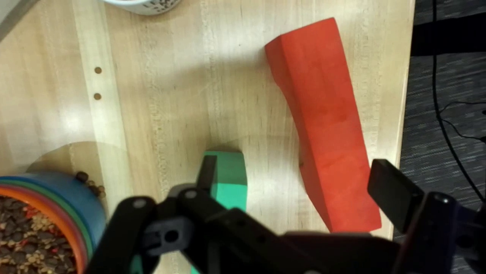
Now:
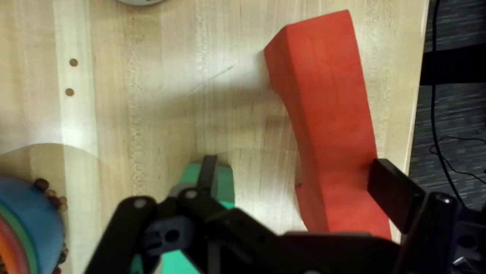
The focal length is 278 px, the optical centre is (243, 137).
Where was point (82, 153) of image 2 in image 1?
[113, 148]
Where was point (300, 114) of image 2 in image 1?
[297, 109]
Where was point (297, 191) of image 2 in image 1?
[301, 169]
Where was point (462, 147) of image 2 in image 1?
[471, 111]
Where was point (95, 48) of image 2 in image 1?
[115, 56]
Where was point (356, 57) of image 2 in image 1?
[343, 58]
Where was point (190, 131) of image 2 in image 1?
[203, 123]
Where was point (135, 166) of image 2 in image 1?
[158, 156]
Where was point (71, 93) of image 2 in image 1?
[99, 97]
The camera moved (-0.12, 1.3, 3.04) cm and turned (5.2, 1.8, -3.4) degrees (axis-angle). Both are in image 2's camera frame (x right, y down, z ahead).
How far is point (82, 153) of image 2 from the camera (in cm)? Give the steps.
Same point in image 1: (113, 148)
Lens distortion: small
Corrected for the turn = (113, 148) rotated by (-5.2, -1.8, 3.4) degrees = (100, 166)
Parallax in x = 100 - 82 = 18 px
Pixels from centre = 100 - 243 = -143 px
Depth = (focal length × move right - pixels from centre × move ahead) / parallax = (278 × (-0.12) - (-143) × 3.04) / 18 = (-33.36 - (-434.72)) / 18 = 401.36 / 18 = 22.3 cm
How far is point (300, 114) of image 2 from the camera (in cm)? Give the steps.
Same point in image 1: (297, 109)
Lens distortion: small
Corrected for the turn = (297, 109) rotated by (-5.2, -1.8, 3.4) degrees = (289, 137)
Parallax in y = 137 - 114 = 23 px
Pixels from centre = 137 - 137 = 0 px
Depth = (focal length × move down - pixels from centre × move ahead) / parallax = (278 × 1.3 - 0 × 3.04) / 23 = (361.4 - 0) / 23 = 361.4 / 23 = 15.7 cm
